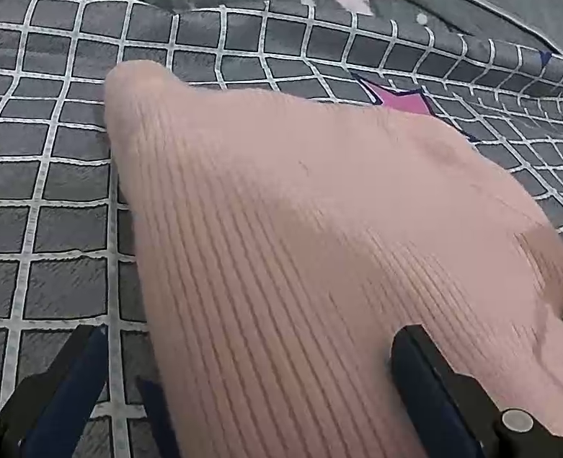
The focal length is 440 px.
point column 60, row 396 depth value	7.9 cm.
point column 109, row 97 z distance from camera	23.2 cm.
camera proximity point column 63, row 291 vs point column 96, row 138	Point column 63, row 291.
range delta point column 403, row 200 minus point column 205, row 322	6.9 cm.
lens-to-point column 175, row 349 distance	11.8 cm.
